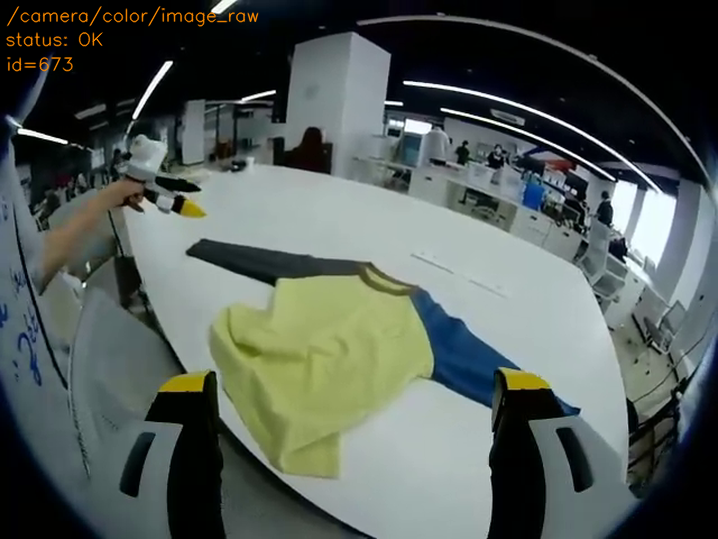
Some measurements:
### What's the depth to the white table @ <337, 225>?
The depth is 746 mm.

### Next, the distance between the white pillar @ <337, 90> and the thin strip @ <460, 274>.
About 2915 mm apart.

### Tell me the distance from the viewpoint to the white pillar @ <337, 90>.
2343 mm.

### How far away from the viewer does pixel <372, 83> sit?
Somewhere near 2571 mm.

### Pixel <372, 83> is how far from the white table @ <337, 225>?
Roughly 3100 mm in a straight line.

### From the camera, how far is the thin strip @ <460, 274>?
About 582 mm from the camera.

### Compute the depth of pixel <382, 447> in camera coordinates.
About 224 mm.

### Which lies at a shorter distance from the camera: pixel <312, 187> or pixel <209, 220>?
Pixel <209, 220> is in front.

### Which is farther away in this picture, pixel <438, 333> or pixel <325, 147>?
Pixel <325, 147> is more distant.

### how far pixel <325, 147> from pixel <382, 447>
That's roughly 3010 mm.

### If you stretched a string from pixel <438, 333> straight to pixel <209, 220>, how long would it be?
About 771 mm apart.

